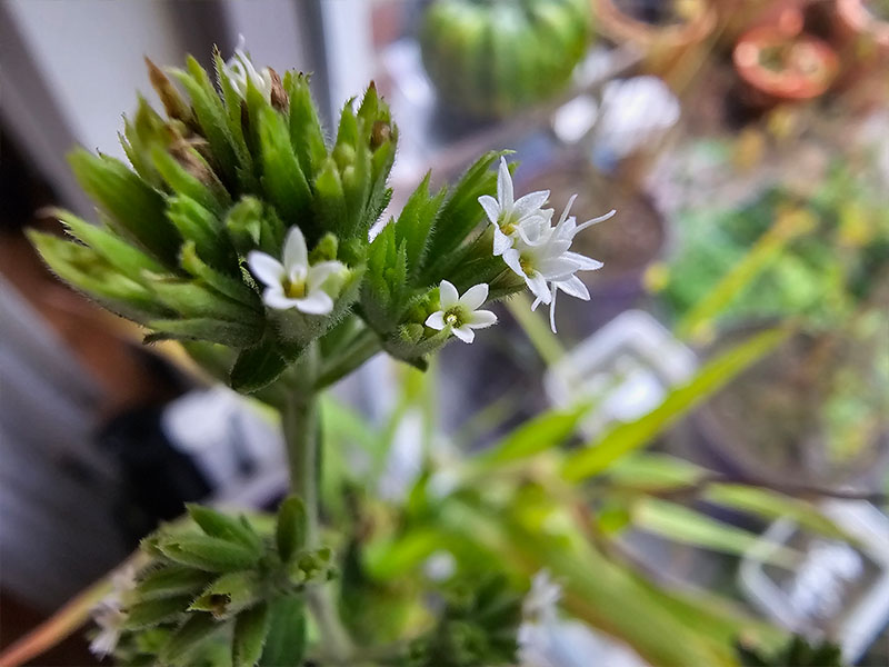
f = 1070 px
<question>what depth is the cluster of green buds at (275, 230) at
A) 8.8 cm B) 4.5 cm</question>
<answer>A) 8.8 cm</answer>
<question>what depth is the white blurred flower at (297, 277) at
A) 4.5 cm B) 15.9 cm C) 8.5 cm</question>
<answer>C) 8.5 cm</answer>
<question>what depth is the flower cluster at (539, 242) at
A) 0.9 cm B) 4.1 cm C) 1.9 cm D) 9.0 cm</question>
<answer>D) 9.0 cm</answer>
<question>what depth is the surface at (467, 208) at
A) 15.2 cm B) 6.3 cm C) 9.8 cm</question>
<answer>C) 9.8 cm</answer>
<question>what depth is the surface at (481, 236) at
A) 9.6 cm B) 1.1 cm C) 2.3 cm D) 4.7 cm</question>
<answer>A) 9.6 cm</answer>
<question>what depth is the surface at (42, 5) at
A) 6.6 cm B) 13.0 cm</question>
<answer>B) 13.0 cm</answer>
